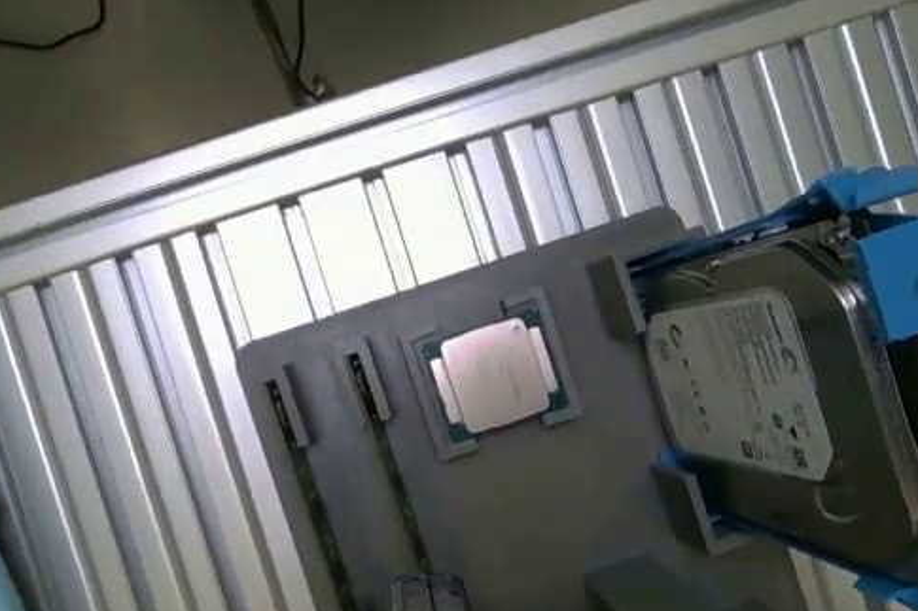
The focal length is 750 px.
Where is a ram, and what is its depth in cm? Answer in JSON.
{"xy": [394, 460], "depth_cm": 33.1}
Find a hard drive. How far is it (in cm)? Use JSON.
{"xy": [782, 405], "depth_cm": 22.6}
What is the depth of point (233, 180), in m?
0.345
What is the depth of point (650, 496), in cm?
32.9
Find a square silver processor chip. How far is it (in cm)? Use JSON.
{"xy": [502, 373], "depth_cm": 31.6}
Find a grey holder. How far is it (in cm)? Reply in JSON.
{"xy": [527, 513], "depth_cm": 33.0}
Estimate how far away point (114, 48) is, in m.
1.211
